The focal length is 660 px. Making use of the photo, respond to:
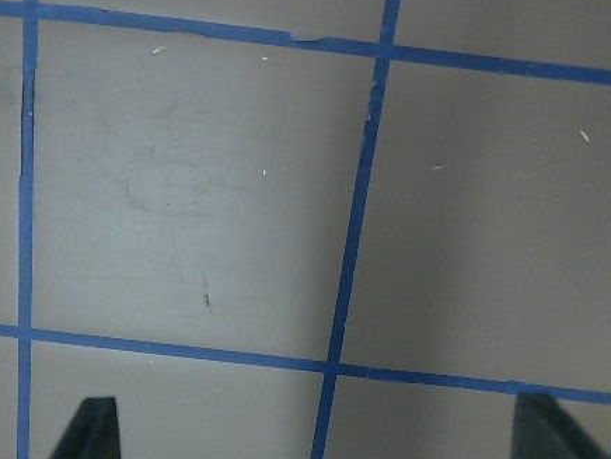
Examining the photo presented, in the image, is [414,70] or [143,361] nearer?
[414,70]

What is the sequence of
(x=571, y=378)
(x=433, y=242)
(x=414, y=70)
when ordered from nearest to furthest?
(x=414, y=70) → (x=433, y=242) → (x=571, y=378)

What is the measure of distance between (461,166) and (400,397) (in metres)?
0.187

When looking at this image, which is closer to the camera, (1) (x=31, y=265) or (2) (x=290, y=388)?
(1) (x=31, y=265)

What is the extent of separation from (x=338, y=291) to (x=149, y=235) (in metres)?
0.146

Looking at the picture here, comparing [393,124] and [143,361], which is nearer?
[393,124]

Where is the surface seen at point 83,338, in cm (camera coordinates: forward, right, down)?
(49.6, -17.1, 8.4)

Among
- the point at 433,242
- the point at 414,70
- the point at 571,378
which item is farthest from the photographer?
the point at 571,378

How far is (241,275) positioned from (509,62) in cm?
23.8

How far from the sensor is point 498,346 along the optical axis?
508mm

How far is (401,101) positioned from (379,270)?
122 millimetres

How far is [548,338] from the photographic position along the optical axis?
0.508 m

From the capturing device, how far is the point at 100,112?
1.477ft

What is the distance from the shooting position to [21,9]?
0.430m

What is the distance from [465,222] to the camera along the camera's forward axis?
48.1 cm

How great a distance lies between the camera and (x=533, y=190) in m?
0.477

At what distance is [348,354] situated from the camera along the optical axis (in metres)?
0.506

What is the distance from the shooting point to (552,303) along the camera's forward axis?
19.71 inches

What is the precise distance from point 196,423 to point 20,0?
0.336 metres

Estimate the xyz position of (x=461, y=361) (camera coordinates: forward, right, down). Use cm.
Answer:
(51.1, 12.0, 10.2)

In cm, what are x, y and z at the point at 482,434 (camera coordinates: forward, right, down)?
(52.9, 14.2, 16.4)

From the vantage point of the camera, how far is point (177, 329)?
0.496 metres

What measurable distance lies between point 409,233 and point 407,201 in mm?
24
